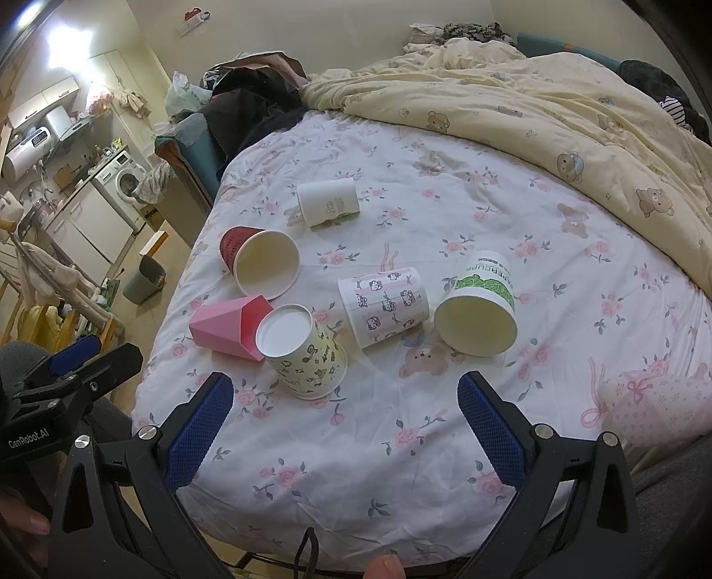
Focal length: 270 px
(1) How wide do my fingers need to spread to hold the Hello Kitty cup located at (385, 305)? Measure in mm. Roughly is fine.
Solution: Roughly 70 mm
(2) Estimate, in the real 3D scene, the distance from the green-labelled cup located at (481, 314) to the Hello Kitty cup located at (385, 305). Measure in mm. Roughly is fine.
Solution: Roughly 80 mm
(3) Estimate the camera's range to the green-labelled cup located at (481, 314). Measure in mm. Roughly is fine.
Solution: Roughly 196 mm
